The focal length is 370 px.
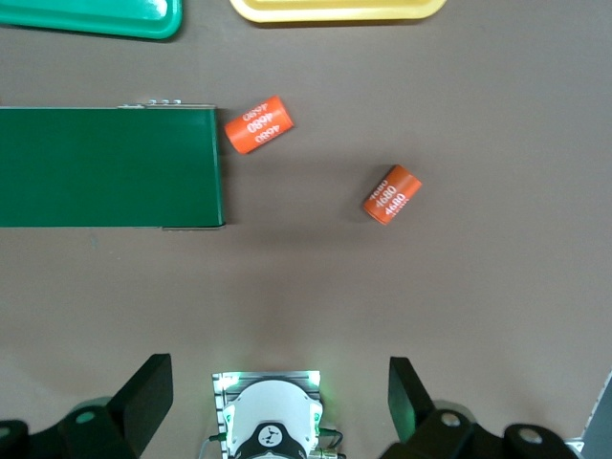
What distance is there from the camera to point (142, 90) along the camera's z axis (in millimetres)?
490

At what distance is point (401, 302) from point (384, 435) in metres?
0.325

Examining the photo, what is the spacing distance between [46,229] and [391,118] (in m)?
0.539

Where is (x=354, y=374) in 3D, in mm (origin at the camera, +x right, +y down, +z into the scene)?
(86, 269, 691)

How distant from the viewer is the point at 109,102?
19.42 inches

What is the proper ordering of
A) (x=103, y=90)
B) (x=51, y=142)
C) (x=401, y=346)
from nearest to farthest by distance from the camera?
(x=51, y=142)
(x=103, y=90)
(x=401, y=346)

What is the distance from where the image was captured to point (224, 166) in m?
0.533

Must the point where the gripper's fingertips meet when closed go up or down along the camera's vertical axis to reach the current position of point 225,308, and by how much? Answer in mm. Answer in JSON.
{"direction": "down", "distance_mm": 71}

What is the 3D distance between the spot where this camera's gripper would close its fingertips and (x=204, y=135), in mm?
356

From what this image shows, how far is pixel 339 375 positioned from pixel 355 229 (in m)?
0.294

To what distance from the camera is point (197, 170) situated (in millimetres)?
465

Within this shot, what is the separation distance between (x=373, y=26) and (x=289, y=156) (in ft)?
0.658

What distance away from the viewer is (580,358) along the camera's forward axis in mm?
700

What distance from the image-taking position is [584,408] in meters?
0.752

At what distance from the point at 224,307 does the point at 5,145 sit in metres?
0.369

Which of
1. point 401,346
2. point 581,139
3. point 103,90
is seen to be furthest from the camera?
point 401,346

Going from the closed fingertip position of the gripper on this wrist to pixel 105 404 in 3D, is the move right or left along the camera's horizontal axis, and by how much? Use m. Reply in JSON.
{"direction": "left", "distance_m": 0.052}

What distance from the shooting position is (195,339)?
0.647 meters

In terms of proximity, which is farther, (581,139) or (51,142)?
(581,139)

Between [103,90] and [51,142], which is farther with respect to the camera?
[103,90]

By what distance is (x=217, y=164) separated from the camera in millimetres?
472

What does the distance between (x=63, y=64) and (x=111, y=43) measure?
70 millimetres

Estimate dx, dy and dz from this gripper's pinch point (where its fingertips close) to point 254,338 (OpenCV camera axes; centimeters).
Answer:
(-8.3, 12.8, 48.6)

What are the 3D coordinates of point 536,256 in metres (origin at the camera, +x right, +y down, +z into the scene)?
(0.380, 0.043, 0.611)

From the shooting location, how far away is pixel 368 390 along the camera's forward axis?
27.90 inches

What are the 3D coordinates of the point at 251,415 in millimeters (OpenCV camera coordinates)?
(-96, 314, 627)

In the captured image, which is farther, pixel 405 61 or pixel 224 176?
pixel 224 176
